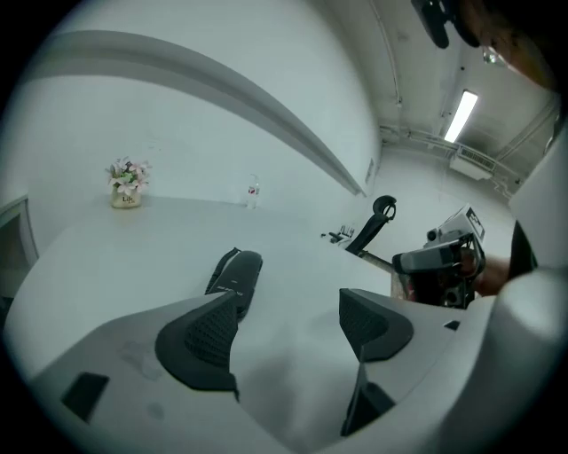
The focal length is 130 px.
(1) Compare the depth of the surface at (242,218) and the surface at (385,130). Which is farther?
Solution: surface at (385,130)
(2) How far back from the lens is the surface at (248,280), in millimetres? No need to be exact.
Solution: 196
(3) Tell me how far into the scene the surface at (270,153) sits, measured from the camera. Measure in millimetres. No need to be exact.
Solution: 953
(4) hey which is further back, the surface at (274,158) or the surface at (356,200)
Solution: surface at (356,200)
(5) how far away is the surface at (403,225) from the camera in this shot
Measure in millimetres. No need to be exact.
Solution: 2602
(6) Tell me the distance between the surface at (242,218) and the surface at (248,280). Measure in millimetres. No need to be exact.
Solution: 470
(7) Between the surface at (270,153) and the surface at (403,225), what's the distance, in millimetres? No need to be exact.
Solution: 3409
